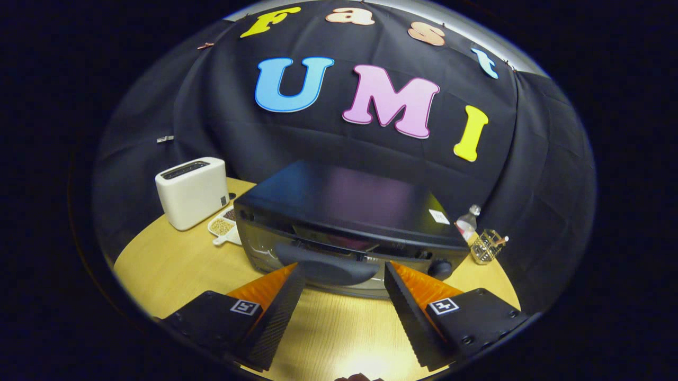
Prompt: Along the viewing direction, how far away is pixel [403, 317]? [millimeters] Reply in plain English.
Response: 81 millimeters, roughly.

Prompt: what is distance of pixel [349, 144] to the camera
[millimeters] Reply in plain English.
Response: Roughly 699 millimeters from the viewpoint.

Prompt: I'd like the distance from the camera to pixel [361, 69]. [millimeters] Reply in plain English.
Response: The camera is 530 millimeters from pixel [361, 69].

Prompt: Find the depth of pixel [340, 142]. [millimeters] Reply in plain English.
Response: The camera is 696 millimeters from pixel [340, 142].

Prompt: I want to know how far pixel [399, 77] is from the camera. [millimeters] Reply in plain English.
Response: Depth: 539 millimeters.

